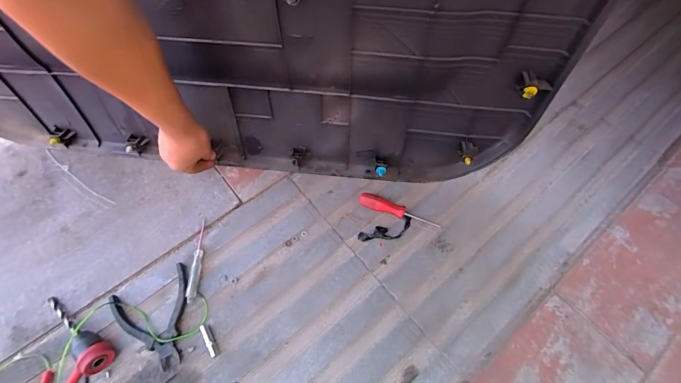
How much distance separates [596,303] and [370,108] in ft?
1.54

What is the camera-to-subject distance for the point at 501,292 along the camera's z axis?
0.52 metres

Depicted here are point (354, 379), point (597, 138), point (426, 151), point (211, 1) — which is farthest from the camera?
point (597, 138)

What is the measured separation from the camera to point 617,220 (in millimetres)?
576

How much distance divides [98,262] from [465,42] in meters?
0.66

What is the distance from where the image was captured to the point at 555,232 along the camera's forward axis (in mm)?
563

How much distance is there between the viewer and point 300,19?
1.344ft

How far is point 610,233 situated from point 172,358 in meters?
0.74

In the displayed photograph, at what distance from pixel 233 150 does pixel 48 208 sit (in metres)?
0.35

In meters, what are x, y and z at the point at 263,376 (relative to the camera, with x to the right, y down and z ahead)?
(-0.111, 0.266, 0.466)

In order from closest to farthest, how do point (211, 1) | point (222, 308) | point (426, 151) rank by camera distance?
point (211, 1) < point (222, 308) < point (426, 151)

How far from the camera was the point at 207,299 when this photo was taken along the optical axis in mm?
516

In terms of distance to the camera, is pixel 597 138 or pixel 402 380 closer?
pixel 402 380

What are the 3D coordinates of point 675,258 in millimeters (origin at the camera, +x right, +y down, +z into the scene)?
(567, 114, 548)

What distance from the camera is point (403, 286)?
527 millimetres

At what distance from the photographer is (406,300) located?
517 mm

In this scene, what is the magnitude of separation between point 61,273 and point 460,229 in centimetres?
67.8

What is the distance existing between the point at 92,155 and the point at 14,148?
0.17 meters

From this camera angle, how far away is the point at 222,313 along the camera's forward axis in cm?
50.6

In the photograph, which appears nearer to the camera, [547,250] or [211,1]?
[211,1]

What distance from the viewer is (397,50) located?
0.43m

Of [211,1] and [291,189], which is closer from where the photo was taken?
[211,1]

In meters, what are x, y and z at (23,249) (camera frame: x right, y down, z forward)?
(-0.552, 0.101, 0.562)
